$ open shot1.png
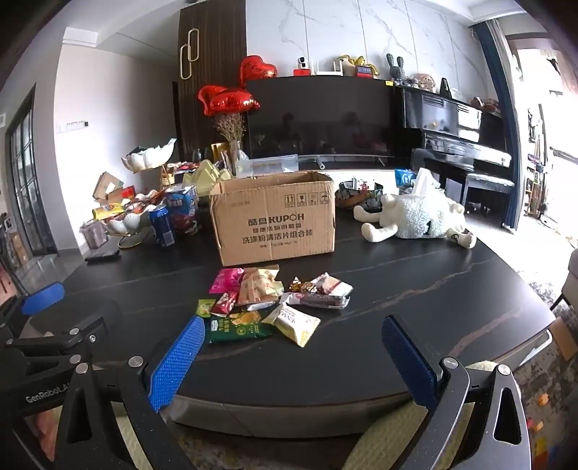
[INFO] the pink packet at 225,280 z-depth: 36.3 centimetres.
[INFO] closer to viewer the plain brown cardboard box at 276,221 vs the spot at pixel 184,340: The spot at pixel 184,340.
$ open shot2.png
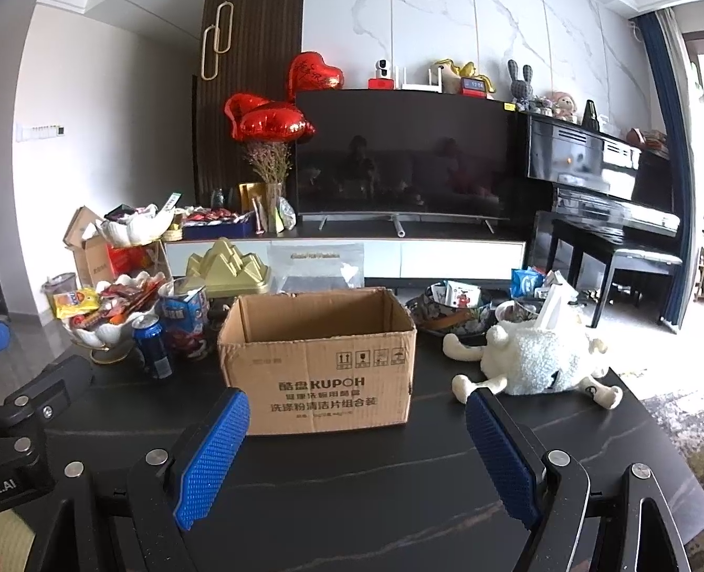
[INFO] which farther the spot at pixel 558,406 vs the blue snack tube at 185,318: The blue snack tube at 185,318.
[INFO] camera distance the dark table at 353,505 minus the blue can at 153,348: -16.5 centimetres.
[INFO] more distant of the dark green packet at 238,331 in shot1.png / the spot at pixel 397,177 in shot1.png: The spot at pixel 397,177 in shot1.png.
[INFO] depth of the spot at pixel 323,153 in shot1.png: 173.6 centimetres.
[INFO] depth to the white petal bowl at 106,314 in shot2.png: 50.5 centimetres.
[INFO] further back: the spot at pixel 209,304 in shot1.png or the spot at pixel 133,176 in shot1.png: The spot at pixel 133,176 in shot1.png.
